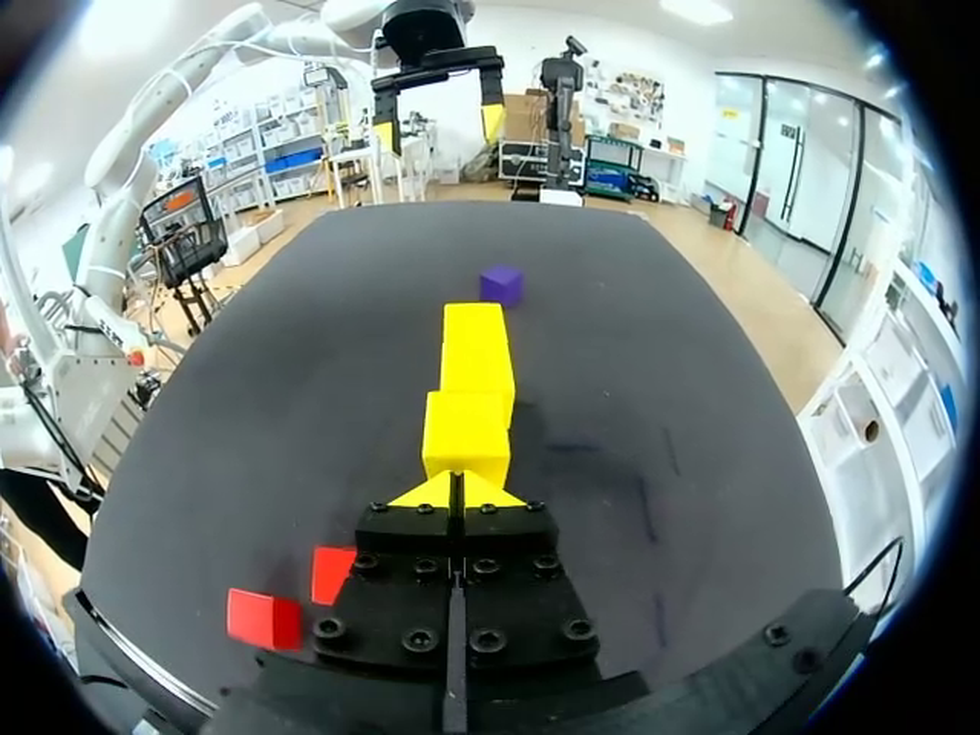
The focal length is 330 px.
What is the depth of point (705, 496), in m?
0.163
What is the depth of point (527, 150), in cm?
297.2
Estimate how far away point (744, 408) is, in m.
0.212
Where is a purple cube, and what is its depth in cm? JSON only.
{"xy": [501, 282], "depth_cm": 30.5}
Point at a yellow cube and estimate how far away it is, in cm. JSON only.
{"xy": [464, 435], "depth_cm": 11.2}
